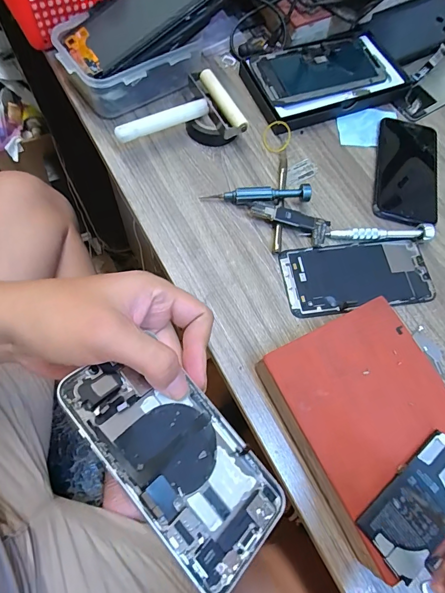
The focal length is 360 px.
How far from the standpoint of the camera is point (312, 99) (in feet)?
1.295

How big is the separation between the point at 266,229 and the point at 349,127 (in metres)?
0.169

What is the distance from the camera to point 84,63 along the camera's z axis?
34.4cm

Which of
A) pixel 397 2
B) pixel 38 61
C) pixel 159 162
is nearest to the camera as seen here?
pixel 159 162

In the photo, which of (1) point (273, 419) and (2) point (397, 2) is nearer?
(1) point (273, 419)

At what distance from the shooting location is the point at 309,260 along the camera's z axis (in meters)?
0.343

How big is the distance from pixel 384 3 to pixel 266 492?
22.54 inches

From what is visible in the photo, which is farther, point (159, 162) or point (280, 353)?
point (159, 162)

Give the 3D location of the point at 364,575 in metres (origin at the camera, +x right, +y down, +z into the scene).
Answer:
(0.101, 0.198, 0.255)

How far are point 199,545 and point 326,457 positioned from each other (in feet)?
0.332

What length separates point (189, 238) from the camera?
34.2 cm

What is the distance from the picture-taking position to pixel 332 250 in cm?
34.8

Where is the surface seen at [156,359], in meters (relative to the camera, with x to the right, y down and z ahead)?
(-0.039, 0.038, 0.213)

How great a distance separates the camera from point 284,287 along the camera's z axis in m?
0.333

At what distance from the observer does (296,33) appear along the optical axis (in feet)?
1.383

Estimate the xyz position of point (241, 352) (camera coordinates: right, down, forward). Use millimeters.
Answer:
(17, 48, 309)

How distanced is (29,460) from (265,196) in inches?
15.13

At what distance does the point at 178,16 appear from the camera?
1.107 feet

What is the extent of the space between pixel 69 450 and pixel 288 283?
40.4 cm

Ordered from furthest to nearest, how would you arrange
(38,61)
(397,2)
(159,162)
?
(38,61), (397,2), (159,162)

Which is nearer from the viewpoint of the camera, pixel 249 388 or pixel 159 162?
pixel 249 388

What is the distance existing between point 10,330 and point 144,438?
0.104 meters

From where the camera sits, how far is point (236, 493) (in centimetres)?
22.2
